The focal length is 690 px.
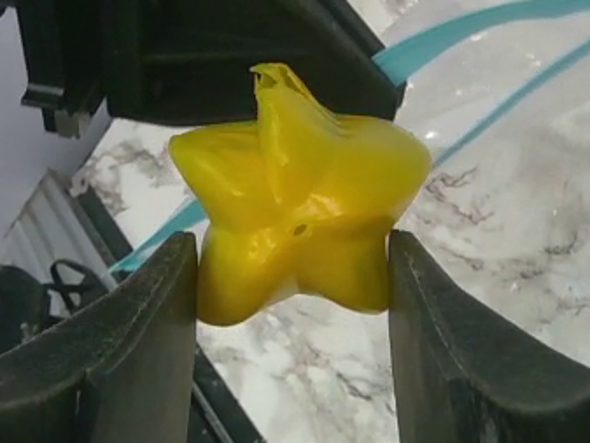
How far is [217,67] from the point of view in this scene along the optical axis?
0.201 m

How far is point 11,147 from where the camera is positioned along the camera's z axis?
2.465ft

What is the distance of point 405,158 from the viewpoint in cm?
14.3

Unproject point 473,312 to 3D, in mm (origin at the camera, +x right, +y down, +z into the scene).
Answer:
(25, 13, 98)

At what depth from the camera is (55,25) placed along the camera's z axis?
0.553 ft

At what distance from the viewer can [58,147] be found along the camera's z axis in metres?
0.782

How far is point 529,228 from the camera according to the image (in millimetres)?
374

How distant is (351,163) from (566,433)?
9.5 cm

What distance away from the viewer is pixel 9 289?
19.56 inches

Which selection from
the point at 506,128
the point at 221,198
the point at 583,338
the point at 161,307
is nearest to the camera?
the point at 161,307

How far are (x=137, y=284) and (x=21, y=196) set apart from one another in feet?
2.397

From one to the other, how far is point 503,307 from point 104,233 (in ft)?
1.380

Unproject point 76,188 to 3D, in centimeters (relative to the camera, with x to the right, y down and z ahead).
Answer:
(-23.2, -3.7, 74.0)

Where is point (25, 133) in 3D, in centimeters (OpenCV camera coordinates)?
(-29.2, -9.6, 75.2)

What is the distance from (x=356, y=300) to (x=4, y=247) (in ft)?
2.399

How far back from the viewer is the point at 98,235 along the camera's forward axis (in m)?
0.673

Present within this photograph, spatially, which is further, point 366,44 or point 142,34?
point 366,44

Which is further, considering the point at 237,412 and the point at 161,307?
the point at 237,412

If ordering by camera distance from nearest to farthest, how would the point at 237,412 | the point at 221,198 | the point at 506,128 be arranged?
1. the point at 221,198
2. the point at 506,128
3. the point at 237,412

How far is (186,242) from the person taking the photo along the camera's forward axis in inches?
5.45

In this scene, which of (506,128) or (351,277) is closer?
(351,277)

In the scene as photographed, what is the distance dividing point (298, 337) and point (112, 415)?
1.240ft

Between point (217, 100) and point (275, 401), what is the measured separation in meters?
0.295
